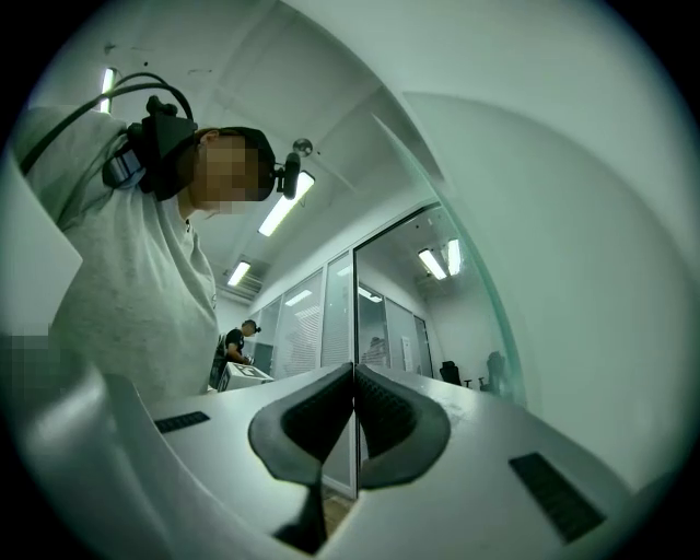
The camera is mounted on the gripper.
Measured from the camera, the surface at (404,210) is 1.4 m away.
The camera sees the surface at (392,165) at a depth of 1.9 m.
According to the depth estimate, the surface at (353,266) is 1.7 m from the camera.
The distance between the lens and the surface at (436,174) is 1.3 m.
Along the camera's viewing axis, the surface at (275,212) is 1.9 m out.
